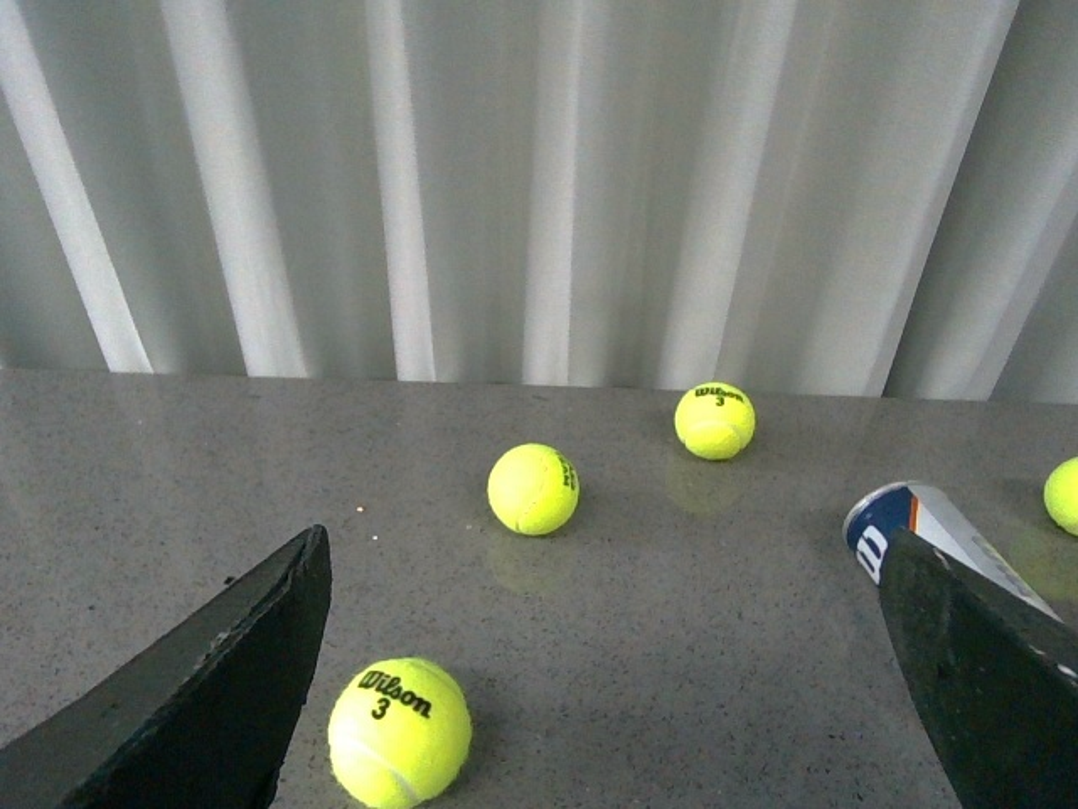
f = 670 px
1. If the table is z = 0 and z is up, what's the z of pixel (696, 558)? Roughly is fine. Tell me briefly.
Pixel (696, 558) is 0 inches above the table.
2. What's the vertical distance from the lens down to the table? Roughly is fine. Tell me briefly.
The lens's height over the table is 13 inches.
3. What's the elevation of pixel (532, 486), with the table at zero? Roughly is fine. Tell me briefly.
Measured up from the table, pixel (532, 486) is at 2 inches.
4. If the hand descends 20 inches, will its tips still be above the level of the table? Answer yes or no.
no
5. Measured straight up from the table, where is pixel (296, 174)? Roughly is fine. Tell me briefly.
Measured up from the table, pixel (296, 174) is at 8 inches.
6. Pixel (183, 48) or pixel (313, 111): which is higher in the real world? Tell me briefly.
Of pixel (183, 48) and pixel (313, 111), pixel (183, 48) is higher.
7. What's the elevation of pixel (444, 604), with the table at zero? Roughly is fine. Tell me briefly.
Relative to the table, the height of pixel (444, 604) is 0 inches.
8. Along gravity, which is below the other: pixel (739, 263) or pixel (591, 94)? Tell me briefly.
Of pixel (739, 263) and pixel (591, 94), pixel (739, 263) is lower.
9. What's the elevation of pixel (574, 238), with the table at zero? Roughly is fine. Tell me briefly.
Measured up from the table, pixel (574, 238) is at 6 inches.
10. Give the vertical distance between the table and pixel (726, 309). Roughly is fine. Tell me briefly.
Pixel (726, 309) is 4 inches above the table.
